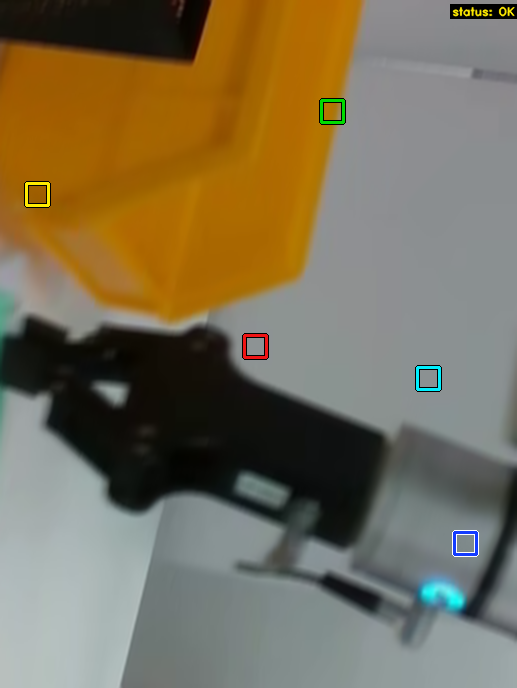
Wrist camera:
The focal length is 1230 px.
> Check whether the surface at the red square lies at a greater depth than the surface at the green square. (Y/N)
Y.
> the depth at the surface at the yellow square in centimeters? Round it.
48 centimeters.
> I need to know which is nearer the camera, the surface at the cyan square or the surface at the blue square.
The surface at the blue square.
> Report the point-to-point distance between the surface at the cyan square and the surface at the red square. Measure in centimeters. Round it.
13 centimeters.
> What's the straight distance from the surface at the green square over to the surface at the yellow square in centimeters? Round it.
18 centimeters.
